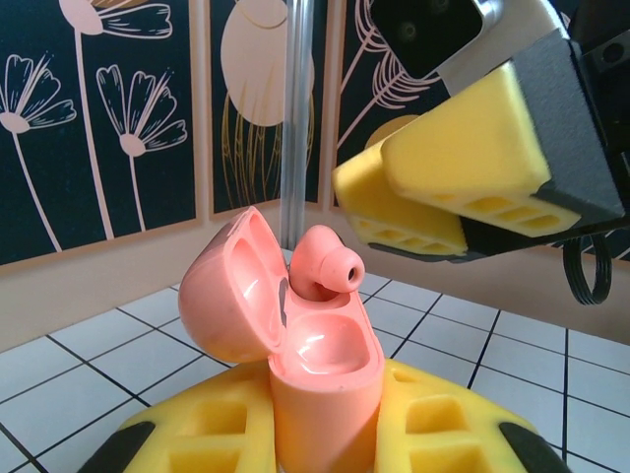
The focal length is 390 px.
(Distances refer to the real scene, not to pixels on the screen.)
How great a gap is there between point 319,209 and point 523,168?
81.5cm

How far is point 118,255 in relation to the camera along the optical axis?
591 millimetres

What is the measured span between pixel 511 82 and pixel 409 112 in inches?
27.52

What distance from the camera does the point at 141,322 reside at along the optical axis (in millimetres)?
569

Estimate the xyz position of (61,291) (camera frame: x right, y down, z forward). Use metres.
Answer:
(-0.345, 0.072, 0.529)

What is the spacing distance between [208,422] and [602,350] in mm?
675

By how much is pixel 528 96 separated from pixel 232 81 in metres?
0.698

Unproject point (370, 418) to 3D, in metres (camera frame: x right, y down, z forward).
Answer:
(0.010, 0.031, 0.066)

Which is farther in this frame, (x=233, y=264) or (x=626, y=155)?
(x=626, y=155)

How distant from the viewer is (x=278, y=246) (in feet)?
0.352

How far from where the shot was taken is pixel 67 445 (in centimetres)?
35.7

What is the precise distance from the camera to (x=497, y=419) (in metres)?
0.063

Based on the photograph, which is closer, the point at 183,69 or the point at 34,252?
the point at 34,252

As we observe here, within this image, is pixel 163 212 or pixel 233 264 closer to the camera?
pixel 233 264

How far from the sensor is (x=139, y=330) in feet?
1.799

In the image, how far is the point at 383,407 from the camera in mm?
67

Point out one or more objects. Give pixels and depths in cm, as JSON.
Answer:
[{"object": "pink case", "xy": [325, 389], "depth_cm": 6.2}]

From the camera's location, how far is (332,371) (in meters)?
0.073
